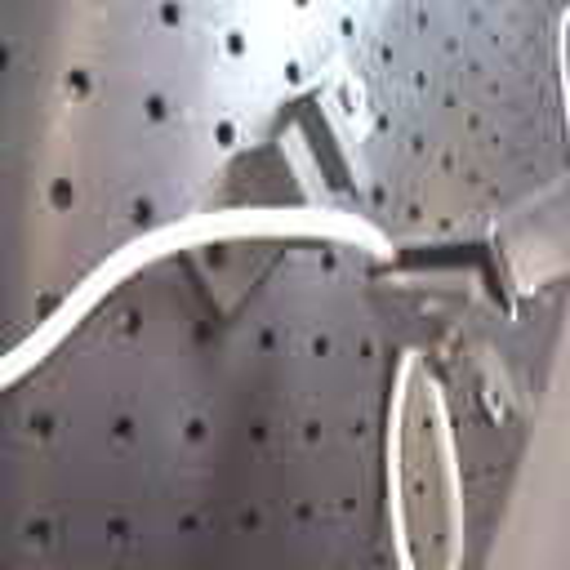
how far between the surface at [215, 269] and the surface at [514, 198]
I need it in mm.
They're about 212 millimeters apart.
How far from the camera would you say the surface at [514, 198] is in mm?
It's roughly 273 millimeters from the lens.
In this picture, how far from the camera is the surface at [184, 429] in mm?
Maybe 145 millimeters.
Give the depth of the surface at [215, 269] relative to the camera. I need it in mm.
Roughly 147 millimeters.
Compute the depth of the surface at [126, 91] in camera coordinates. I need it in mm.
129 millimeters from the camera.
